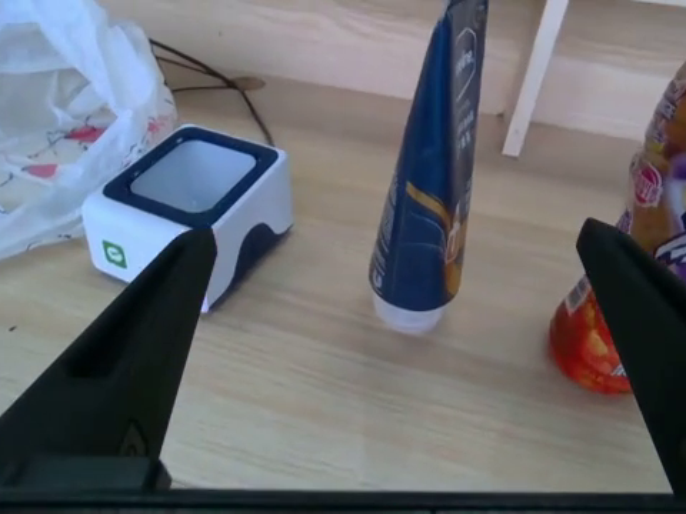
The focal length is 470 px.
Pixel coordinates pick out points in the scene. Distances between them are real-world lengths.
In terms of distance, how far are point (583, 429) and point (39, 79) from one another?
60.1 cm

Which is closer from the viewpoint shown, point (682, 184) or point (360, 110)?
point (682, 184)

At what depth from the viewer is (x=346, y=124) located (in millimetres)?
519

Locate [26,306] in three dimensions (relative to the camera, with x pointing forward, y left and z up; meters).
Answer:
(0.310, 0.204, -0.032)

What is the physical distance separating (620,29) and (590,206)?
0.679ft

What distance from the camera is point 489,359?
284mm

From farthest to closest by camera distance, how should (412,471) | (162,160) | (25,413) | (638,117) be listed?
(638,117), (162,160), (412,471), (25,413)

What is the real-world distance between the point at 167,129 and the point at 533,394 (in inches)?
15.22

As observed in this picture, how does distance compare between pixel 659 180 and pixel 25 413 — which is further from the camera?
pixel 659 180

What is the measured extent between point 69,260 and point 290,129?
0.260 meters

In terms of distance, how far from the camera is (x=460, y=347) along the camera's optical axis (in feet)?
0.952

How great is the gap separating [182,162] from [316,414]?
0.195 meters

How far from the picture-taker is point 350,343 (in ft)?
0.962

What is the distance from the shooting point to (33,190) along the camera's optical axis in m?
0.404

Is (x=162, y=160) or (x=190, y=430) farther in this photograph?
(x=162, y=160)

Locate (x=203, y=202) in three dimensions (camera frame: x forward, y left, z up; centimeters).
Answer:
(30.2, 8.8, 3.5)

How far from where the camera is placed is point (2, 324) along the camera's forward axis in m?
0.299

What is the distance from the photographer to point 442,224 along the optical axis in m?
0.231

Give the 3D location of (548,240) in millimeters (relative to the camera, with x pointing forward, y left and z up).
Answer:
(369, -166, 13)

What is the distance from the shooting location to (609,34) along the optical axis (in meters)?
0.469

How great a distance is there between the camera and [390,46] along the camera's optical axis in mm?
546

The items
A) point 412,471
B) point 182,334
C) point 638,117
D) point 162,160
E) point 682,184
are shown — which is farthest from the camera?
point 638,117

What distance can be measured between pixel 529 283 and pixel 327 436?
183 mm
